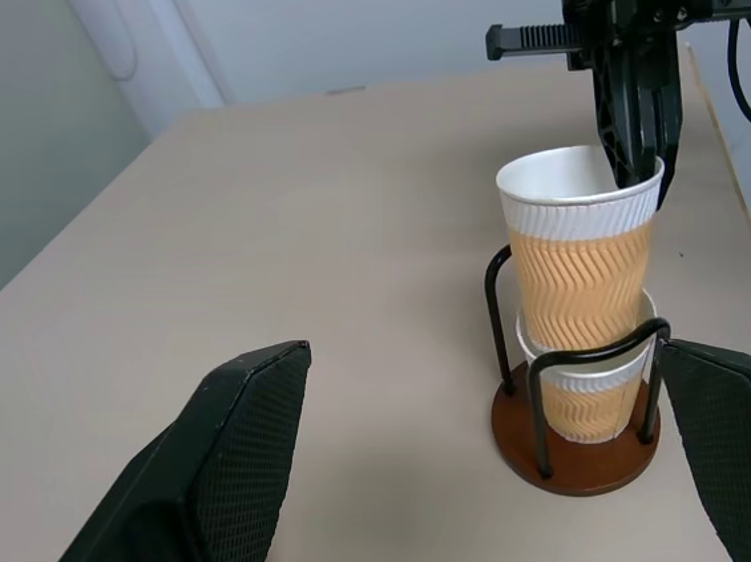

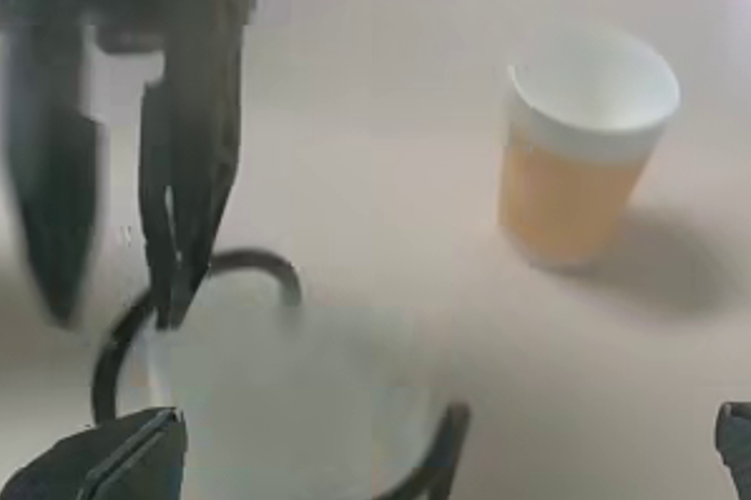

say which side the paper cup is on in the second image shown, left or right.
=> right
